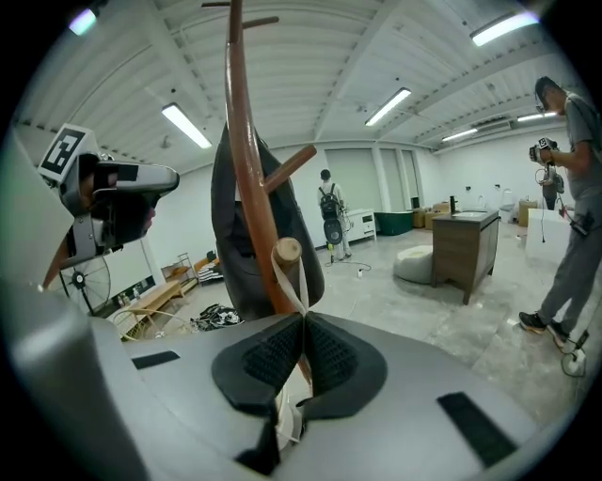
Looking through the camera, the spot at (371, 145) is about 405 centimeters away.
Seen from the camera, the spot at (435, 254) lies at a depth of 130 centimeters.
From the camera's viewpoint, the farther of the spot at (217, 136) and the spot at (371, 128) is the spot at (371, 128).
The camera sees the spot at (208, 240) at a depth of 368 centimeters.
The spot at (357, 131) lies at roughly 349 centimeters from the camera.
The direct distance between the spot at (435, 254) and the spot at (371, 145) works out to 447 centimeters.
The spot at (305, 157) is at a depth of 18 centimeters.
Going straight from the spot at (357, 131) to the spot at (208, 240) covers 547 centimeters.
